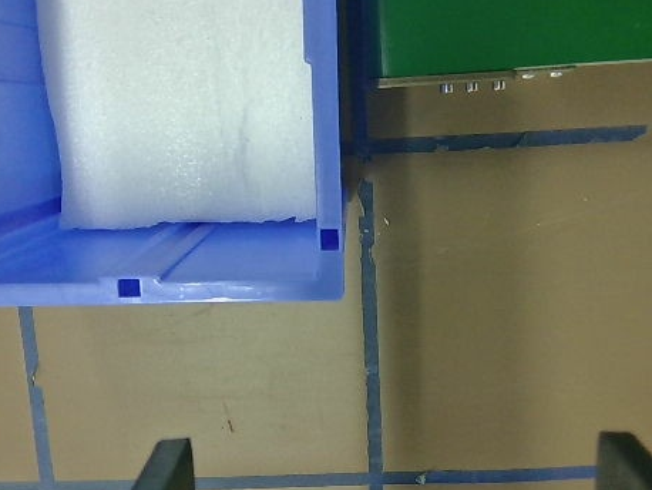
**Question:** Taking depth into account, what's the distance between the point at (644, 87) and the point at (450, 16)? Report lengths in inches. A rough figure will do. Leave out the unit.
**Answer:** 6

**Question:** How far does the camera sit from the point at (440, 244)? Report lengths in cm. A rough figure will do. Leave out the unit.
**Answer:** 44

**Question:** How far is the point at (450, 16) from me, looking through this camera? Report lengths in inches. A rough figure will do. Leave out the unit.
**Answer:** 13

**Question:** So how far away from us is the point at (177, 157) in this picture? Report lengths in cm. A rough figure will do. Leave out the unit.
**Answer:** 40

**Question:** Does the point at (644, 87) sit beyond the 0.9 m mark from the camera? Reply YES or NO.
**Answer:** NO

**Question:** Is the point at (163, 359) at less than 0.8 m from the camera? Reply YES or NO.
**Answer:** YES

